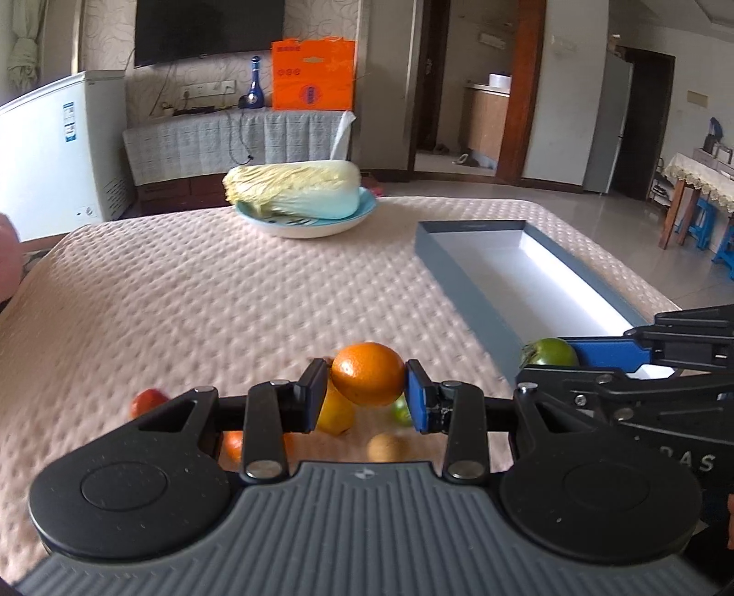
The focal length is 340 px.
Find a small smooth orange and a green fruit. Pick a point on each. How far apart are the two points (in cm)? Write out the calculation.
Small smooth orange: at (368, 373), depth ≈ 13.6 cm
Green fruit: at (551, 350), depth ≈ 14.8 cm
Difference in the image plane ≈ 9.0 cm
Depth difference = 14.8 - 13.6 = 1.2 cm
Total distance = √(difference in the image plane² + depth difference²) = √(9.0² + 1.2²) = 9.1 cm
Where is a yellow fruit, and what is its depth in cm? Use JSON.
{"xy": [337, 411], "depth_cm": 20.1}
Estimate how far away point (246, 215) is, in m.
0.43
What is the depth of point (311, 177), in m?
0.44
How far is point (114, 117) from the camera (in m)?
1.33
